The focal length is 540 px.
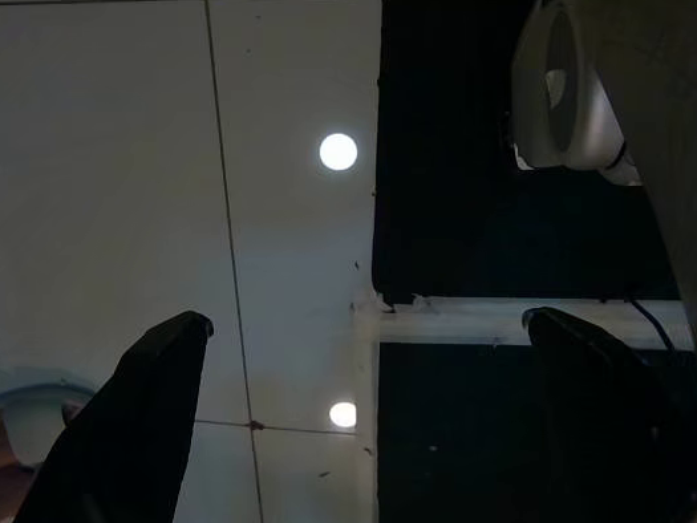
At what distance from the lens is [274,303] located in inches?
28.01

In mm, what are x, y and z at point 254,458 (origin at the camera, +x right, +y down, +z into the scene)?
(-149, 310, 848)

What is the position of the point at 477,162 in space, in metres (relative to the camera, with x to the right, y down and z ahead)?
(0.139, -0.107, 0.590)

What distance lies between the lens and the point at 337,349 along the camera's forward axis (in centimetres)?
73.2

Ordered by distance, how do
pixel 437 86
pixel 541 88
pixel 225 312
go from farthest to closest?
pixel 225 312 → pixel 437 86 → pixel 541 88

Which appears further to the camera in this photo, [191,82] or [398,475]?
[398,475]

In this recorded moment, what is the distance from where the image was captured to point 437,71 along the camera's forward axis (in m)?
0.559

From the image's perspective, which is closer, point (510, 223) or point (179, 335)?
point (179, 335)

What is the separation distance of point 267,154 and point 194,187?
4.12 inches

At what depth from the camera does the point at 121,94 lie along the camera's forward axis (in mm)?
616

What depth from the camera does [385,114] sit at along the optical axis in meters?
0.588

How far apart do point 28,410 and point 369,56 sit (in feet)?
2.438

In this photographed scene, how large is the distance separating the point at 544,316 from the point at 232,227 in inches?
23.45

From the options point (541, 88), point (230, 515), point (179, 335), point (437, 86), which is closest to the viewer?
point (179, 335)

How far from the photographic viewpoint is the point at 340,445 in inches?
32.04

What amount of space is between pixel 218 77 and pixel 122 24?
117mm

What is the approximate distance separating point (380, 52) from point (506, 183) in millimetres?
194

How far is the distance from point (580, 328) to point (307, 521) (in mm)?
910

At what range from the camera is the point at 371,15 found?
548 mm

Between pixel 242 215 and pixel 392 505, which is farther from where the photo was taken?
pixel 392 505

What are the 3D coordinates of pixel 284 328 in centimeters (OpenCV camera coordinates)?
(-8.6, 9.0, 72.8)

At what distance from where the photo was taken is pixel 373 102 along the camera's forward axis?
0.584 m

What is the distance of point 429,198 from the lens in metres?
0.619
